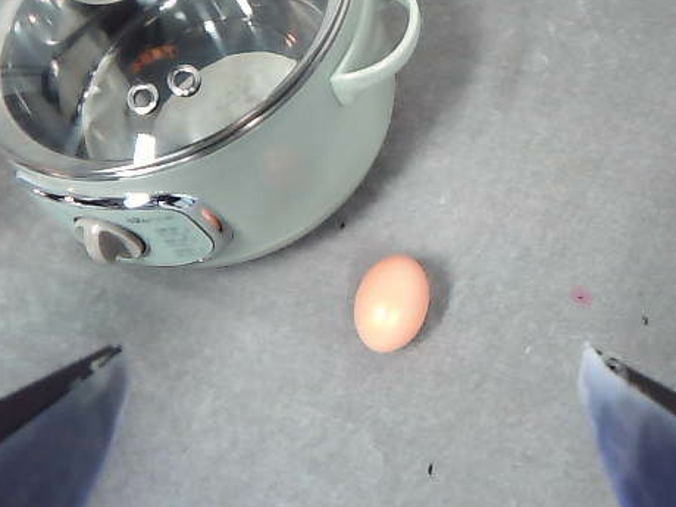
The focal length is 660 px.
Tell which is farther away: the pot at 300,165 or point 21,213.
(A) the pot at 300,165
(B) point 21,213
B

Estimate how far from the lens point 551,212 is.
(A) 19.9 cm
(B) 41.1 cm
B

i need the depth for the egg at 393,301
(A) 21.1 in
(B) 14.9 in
B

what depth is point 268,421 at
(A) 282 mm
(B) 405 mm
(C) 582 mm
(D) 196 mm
B

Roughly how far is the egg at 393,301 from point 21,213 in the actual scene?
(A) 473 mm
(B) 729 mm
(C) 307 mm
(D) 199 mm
C

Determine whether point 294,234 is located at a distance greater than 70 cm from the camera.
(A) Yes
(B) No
B

